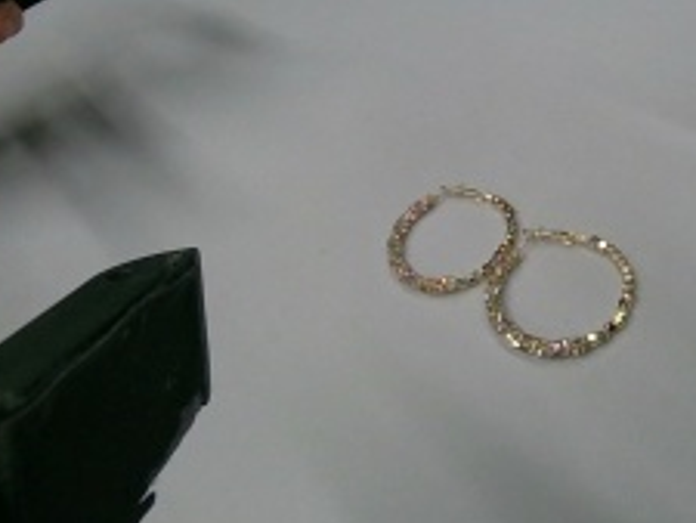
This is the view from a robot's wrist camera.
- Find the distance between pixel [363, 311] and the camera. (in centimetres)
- roughly 21.8 cm
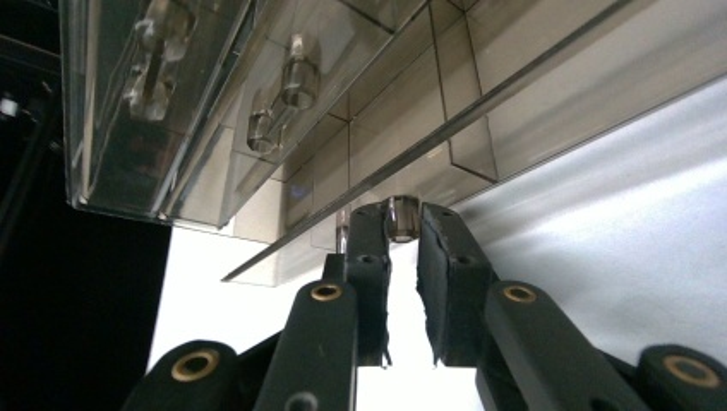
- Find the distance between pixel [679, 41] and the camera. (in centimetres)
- roughly 7.4 cm
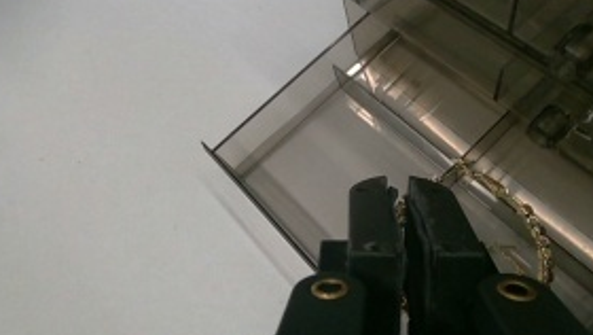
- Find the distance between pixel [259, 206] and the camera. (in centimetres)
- roughly 20.5 cm
